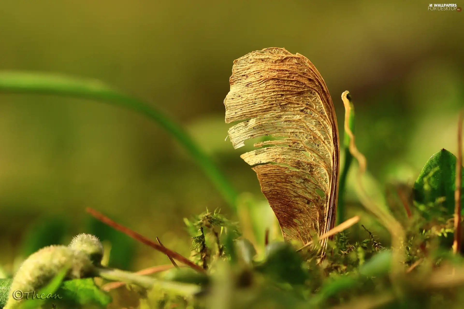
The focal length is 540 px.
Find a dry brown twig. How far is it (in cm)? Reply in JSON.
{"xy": [143, 239], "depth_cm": 8.1}
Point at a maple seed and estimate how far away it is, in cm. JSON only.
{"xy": [292, 135], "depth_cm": 8.2}
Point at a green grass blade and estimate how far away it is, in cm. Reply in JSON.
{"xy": [345, 166], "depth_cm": 8.5}
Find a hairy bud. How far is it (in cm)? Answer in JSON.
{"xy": [88, 247], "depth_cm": 7.6}
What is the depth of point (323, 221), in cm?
8.2
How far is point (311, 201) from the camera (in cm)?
8.3
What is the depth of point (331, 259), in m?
0.080
